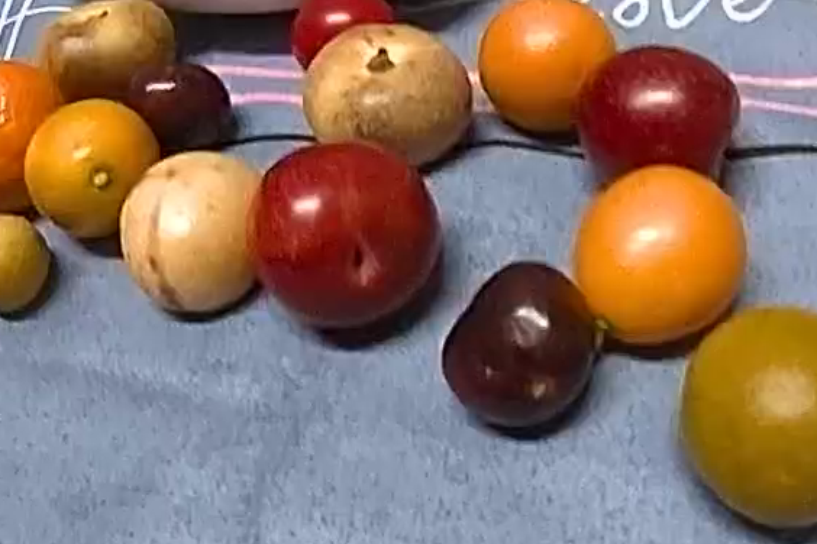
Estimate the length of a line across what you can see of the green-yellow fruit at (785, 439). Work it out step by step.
Physical size ≈ 3.9 cm
Endpoints: (785, 307), (785, 528)
Apparent size = 528 − 307 = 221 px
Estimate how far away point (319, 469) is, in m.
0.175
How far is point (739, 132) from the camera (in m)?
0.223
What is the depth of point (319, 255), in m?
0.180
